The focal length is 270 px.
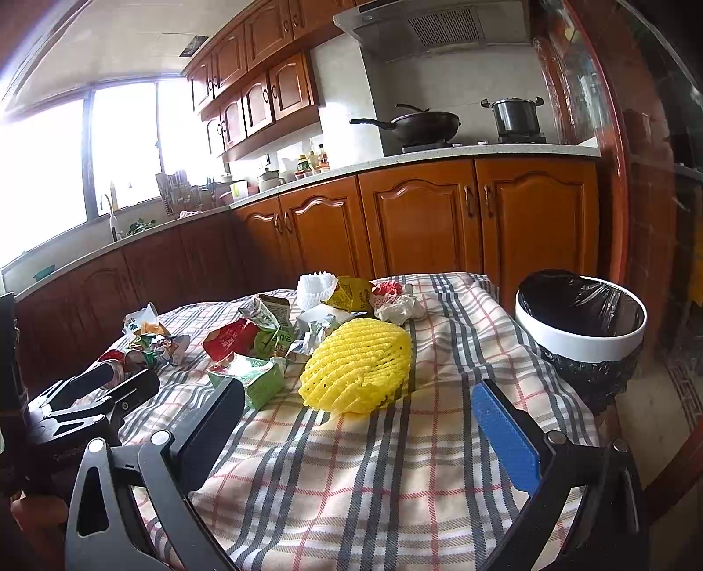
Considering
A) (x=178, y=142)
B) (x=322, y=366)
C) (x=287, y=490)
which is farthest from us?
(x=178, y=142)

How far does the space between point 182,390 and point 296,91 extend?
1595 millimetres

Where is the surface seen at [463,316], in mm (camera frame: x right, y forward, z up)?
(143, 345, -21)

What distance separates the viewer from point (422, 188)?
888 millimetres

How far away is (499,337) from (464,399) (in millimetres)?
103

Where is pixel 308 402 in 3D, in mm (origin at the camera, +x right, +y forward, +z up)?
(-40, 209, -83)

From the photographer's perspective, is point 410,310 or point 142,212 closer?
point 410,310

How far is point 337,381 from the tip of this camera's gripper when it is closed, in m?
0.076

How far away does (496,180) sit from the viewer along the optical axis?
74.6 cm

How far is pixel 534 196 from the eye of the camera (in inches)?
27.58

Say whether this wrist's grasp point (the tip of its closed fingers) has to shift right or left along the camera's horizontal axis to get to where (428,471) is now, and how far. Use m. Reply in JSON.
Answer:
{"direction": "right", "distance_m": 0.048}

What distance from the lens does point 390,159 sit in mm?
882

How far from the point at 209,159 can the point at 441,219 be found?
1973mm

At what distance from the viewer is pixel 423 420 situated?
0.660ft

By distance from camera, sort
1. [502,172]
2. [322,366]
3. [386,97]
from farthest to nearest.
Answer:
[386,97], [502,172], [322,366]

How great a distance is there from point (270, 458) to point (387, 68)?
1778 mm

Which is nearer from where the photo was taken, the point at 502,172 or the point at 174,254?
the point at 502,172

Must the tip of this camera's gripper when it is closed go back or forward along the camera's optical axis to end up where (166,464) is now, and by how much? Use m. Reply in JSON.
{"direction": "back", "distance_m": 0.080}

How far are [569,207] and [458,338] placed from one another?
0.761 m

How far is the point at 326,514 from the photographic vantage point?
0.435 ft

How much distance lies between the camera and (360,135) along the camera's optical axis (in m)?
1.186

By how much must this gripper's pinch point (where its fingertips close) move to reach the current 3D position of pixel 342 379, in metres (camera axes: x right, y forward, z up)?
(-0.012, 0.069, -0.022)

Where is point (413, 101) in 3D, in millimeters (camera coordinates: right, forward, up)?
(311, 1181, 1107)

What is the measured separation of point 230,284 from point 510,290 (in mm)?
1449

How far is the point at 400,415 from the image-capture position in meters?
0.208

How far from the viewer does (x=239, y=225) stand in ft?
4.766

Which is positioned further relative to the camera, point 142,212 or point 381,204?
point 142,212
